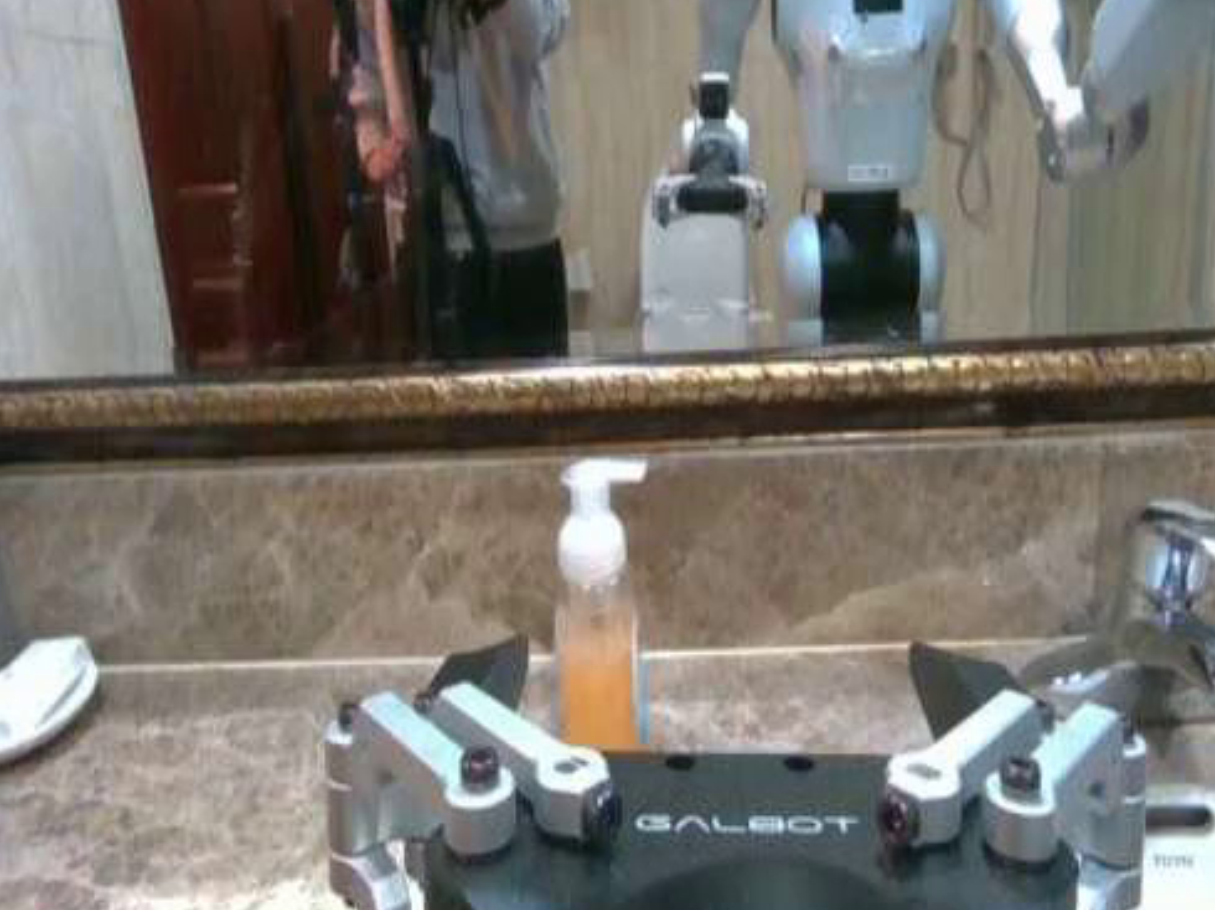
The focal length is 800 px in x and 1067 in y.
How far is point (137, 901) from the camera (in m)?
0.367
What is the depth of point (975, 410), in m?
0.473
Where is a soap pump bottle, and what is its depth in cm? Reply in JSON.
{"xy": [596, 621], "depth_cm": 40.2}
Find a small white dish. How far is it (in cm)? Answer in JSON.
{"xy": [6, 715], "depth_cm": 45.4}
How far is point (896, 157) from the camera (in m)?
0.993
